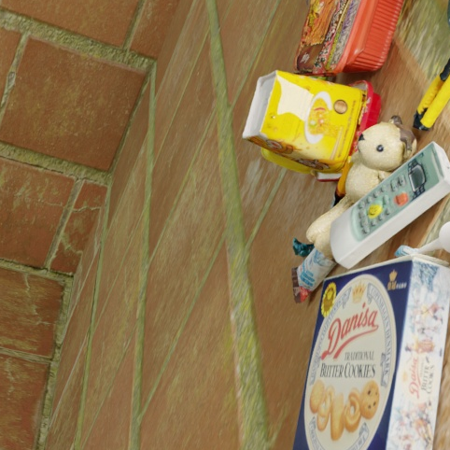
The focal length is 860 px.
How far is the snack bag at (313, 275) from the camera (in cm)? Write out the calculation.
Edge pixels: (330, 258), (295, 301)
True span ≈ 6.1 cm
Span in pixels = √((330 − 295)² + (301 − 258)²) = 55 px
Distance = focal length × true span / span in pixels = 860 × 6.1 / 55 = 95.4 cm
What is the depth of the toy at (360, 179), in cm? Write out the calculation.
Edge pixels: (403, 124), (309, 242)
True span ≈ 14.8 cm
Span in pixels = √((403 − 309)² + (242 − 124)²) = 151 px
Distance = focal length × true span / span in pixels = 860 × 14.8 / 151 = 84.3 cm
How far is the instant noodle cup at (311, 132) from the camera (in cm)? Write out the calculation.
Edge pixels: (256, 85), (378, 122)
True span ≈ 14.3 cm
Span in pixels = √((378 − 256)² + (122 − 85)²) = 127 px
Distance = focal length × true span / span in pixels = 860 × 14.3 / 127 = 96.8 cm
